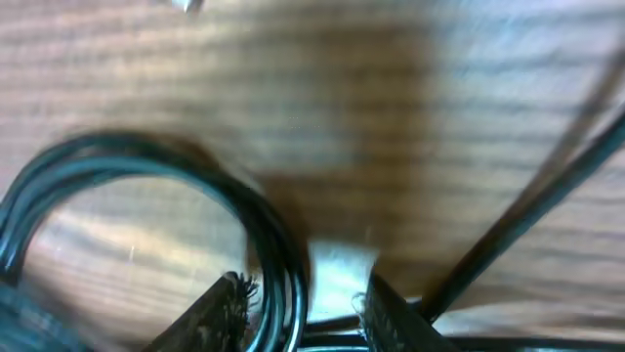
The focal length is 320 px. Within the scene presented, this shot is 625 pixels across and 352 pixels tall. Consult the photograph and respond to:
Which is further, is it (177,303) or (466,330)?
(177,303)

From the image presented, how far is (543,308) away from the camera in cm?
8.6

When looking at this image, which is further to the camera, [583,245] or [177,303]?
[177,303]

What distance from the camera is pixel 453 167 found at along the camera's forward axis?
3.14 inches

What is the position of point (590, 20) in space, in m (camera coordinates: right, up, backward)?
(0.058, 0.032, -0.065)

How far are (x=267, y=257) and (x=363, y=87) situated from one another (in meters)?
0.056

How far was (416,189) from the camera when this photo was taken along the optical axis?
0.274ft

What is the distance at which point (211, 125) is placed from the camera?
90 millimetres

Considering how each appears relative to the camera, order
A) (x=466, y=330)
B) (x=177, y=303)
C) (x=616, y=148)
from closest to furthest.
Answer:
1. (x=616, y=148)
2. (x=466, y=330)
3. (x=177, y=303)

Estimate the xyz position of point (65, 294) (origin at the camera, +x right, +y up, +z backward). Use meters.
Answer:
(-0.098, -0.048, -0.126)

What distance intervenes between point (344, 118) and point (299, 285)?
0.052 meters

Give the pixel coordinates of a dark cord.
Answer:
(532, 209)

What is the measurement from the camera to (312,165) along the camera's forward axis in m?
0.088

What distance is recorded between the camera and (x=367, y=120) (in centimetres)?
8.1

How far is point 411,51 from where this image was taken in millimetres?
74

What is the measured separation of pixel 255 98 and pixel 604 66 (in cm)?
8.0

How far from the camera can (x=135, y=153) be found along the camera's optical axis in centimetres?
9.6

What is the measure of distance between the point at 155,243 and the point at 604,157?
12.9cm
